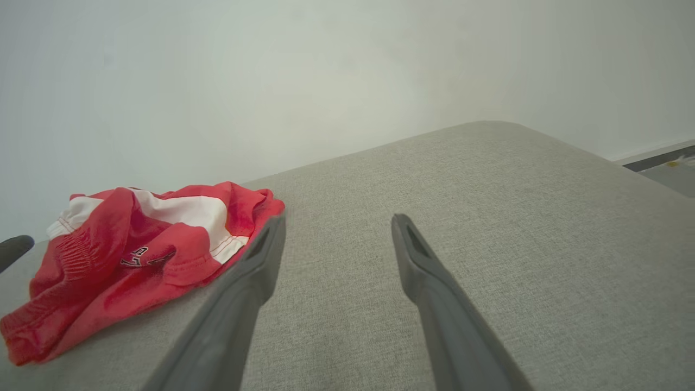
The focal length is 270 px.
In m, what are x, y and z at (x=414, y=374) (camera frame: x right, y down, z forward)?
(0.037, 0.093, 0.156)

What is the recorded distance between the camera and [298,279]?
0.227 m

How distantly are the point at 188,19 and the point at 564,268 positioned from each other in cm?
65.1

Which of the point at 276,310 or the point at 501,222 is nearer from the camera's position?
the point at 276,310

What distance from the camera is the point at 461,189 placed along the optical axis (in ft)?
0.938

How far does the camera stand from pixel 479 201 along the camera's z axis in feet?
0.865

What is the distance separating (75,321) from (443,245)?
1.042 ft

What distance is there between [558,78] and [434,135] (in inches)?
15.09

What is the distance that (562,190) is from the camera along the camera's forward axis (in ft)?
0.843

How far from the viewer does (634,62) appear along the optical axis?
1.869 ft

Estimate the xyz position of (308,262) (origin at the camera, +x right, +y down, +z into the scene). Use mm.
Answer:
(-39, 40, 242)

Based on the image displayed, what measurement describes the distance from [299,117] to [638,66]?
2.592 feet

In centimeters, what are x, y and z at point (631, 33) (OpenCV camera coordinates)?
(61.4, -40.4, 53.7)

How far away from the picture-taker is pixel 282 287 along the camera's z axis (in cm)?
22.3

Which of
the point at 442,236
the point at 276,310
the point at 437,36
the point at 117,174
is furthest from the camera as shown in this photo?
the point at 117,174

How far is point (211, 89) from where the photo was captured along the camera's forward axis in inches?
20.45

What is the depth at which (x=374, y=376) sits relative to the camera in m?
0.159

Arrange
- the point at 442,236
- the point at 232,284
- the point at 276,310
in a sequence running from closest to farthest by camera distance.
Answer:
the point at 232,284 → the point at 276,310 → the point at 442,236

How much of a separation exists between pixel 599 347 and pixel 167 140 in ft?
2.352

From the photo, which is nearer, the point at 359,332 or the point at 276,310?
the point at 359,332

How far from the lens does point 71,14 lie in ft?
1.386

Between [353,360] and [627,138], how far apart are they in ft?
3.086

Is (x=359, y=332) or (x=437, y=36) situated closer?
(x=359, y=332)
